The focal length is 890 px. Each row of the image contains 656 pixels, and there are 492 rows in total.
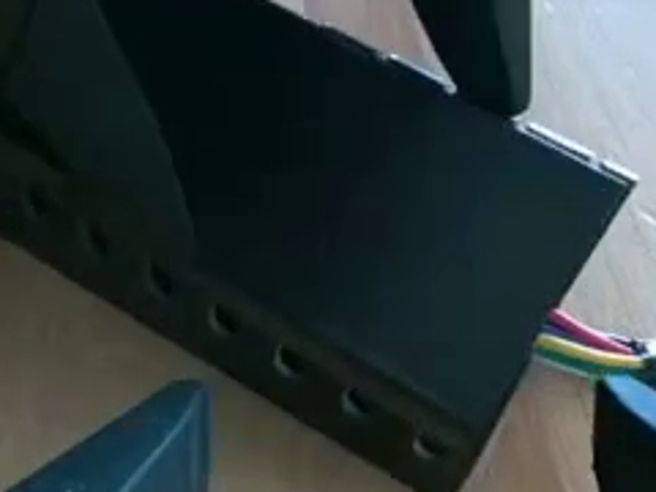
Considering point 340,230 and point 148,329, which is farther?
point 148,329

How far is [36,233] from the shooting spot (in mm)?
171

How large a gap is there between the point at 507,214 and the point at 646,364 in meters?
0.063

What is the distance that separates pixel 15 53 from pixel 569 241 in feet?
0.275

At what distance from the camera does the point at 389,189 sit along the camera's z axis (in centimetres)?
14.2

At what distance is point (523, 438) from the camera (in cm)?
17.2

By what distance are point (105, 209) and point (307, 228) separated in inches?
1.33

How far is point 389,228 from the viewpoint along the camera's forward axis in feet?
0.455

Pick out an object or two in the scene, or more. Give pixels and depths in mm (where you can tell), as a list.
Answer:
- slotted black bar [274,189]: 142 mm
- cables [635,351]

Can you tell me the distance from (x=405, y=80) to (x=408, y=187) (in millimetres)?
21

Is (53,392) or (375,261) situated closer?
(375,261)

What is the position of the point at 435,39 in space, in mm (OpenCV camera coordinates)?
(19, -37, 161)

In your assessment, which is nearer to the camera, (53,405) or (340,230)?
(340,230)

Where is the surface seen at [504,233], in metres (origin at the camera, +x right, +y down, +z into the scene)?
(0.027, -0.002, 0.138)

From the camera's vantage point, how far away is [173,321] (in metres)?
0.162

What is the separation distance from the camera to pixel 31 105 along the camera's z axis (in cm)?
11.9

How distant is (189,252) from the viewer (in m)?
0.138

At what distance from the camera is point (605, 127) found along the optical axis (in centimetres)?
23.4
